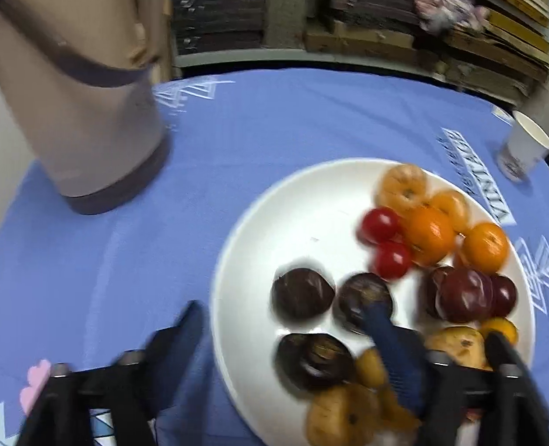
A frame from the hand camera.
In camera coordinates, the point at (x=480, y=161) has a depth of 28.9cm.
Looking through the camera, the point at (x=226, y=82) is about 36.8cm away.
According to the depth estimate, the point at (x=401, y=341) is 8.1cm from the camera.
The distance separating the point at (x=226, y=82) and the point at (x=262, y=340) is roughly 36.1cm.
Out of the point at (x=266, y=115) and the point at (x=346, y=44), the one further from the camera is the point at (x=346, y=44).
